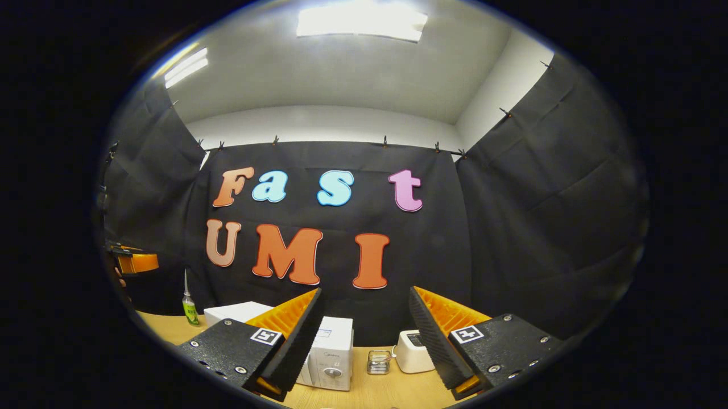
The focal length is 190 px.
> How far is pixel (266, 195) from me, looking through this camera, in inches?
35.2
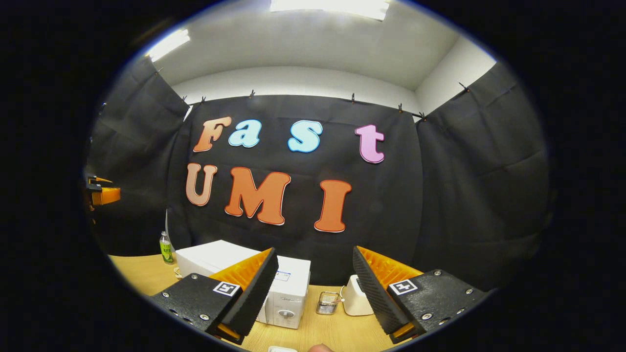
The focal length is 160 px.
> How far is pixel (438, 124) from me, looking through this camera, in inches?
28.6
